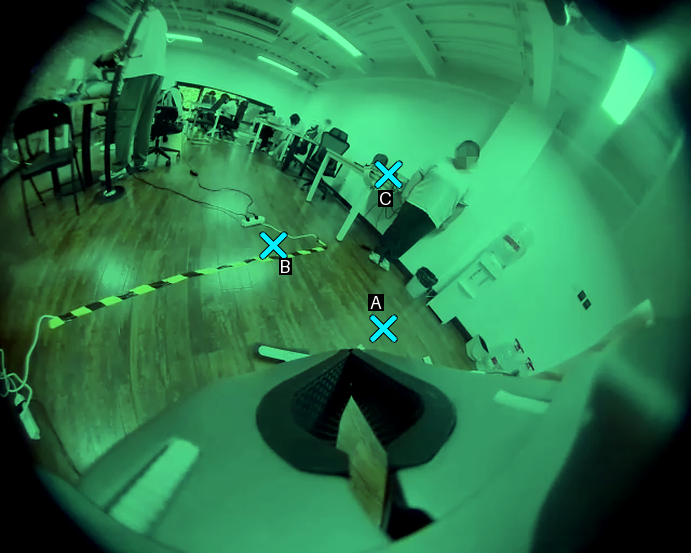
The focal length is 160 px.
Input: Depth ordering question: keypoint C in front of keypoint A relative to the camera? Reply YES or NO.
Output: NO
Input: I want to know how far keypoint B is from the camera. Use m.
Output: 1.15
